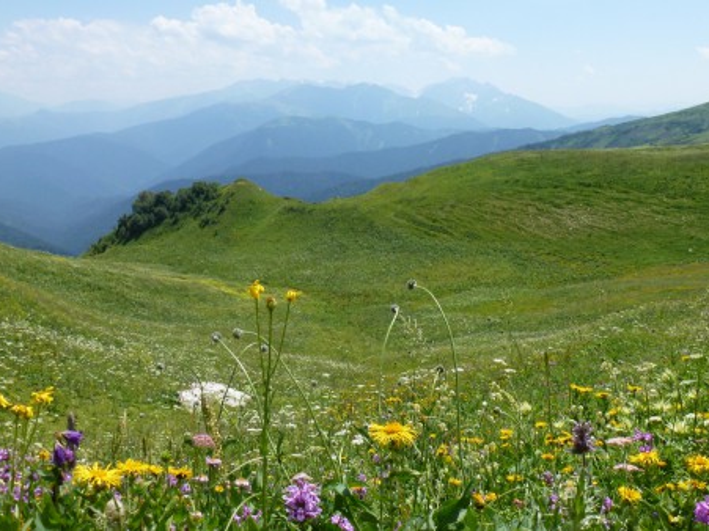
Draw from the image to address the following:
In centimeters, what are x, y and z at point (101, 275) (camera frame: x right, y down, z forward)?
(-1903, 77, 4885)

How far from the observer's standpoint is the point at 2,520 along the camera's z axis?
2.31 metres

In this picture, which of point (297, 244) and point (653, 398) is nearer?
point (653, 398)

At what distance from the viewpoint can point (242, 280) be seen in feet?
221

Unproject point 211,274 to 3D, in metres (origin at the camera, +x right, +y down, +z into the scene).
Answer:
(-15.84, 0.96, 71.82)

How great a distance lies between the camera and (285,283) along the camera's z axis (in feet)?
220

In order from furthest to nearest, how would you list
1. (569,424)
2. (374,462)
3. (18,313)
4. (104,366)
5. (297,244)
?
1. (297,244)
2. (18,313)
3. (104,366)
4. (569,424)
5. (374,462)

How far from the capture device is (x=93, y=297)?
43116 millimetres

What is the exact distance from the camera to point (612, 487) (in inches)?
164

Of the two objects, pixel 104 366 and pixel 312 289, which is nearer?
pixel 104 366

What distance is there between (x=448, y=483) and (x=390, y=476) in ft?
5.40

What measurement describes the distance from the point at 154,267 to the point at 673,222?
6249cm

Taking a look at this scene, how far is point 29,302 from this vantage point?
28.2 metres

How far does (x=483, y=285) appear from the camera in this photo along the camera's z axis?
6396 cm

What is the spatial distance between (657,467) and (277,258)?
7250 centimetres

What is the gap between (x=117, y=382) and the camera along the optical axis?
20.2 m

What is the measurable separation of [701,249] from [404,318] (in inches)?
3118

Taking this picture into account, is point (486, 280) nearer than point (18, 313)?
No

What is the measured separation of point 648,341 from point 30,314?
23.4m

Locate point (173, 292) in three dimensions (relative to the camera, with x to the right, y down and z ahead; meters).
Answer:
(-14.29, 2.18, 51.28)

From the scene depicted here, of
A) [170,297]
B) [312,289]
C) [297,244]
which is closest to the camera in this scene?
[170,297]

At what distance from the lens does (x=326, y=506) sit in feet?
9.75

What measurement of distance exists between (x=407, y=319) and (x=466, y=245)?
247 ft
